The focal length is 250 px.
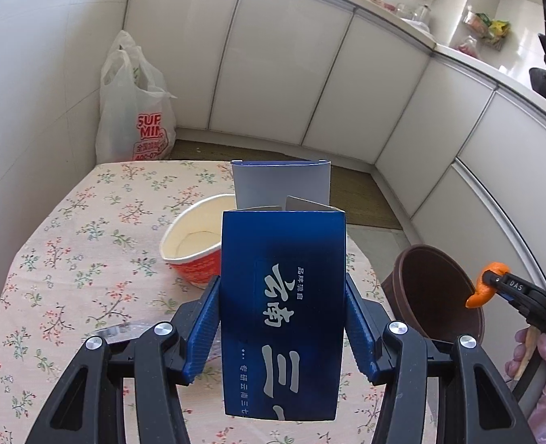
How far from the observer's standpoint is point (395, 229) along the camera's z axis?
0.989 m

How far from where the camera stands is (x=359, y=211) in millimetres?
1001

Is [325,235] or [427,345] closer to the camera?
[427,345]

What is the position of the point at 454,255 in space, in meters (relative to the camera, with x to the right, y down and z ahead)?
(0.618, 0.117, 0.683)

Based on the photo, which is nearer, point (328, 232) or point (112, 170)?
point (328, 232)

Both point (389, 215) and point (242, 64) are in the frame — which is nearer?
point (242, 64)

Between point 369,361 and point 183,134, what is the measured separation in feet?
3.508

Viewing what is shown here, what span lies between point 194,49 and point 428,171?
3.250 ft

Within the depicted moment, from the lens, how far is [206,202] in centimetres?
29.9

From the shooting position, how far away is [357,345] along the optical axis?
0.270 feet

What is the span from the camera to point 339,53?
765 millimetres

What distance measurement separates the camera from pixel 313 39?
0.721 metres

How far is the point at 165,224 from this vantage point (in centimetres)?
36.8

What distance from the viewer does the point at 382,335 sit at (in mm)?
73

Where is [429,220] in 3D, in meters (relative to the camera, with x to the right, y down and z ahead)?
(0.593, -0.005, 0.812)

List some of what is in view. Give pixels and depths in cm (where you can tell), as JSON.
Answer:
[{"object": "floral tablecloth", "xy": [64, 275]}, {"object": "blue carton", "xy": [282, 316], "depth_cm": 10.2}]

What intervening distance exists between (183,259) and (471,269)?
32.28 inches

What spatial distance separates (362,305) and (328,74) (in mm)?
973
